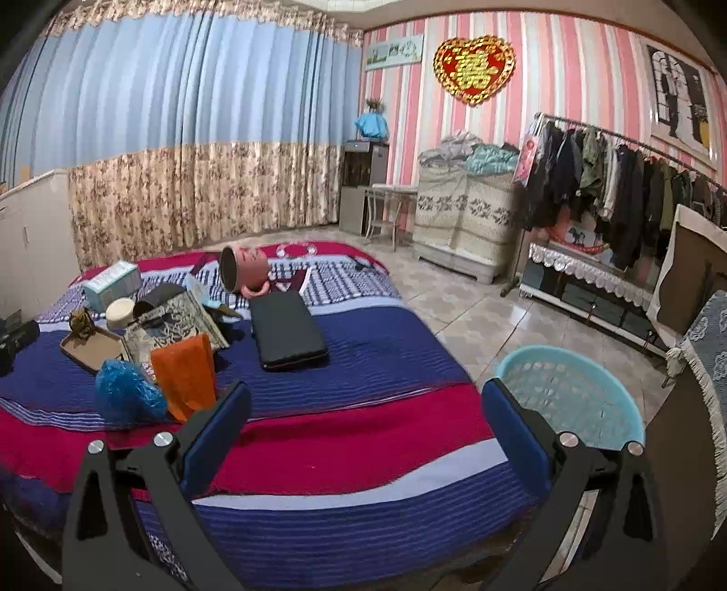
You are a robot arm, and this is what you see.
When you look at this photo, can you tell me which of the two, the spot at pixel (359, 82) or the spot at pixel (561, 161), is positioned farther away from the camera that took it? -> spot at pixel (359, 82)
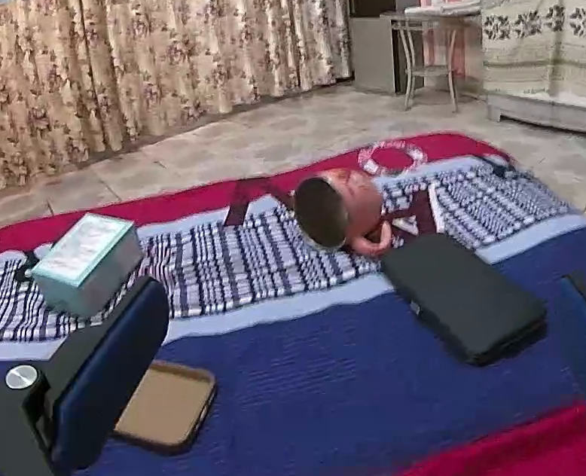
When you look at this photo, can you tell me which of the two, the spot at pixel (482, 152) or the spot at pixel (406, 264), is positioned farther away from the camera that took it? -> spot at pixel (482, 152)
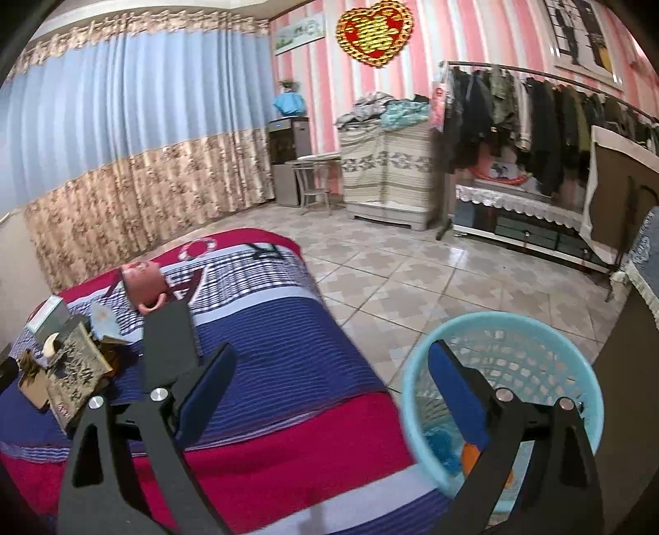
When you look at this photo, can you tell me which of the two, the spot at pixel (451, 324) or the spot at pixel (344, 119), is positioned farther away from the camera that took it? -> spot at pixel (344, 119)
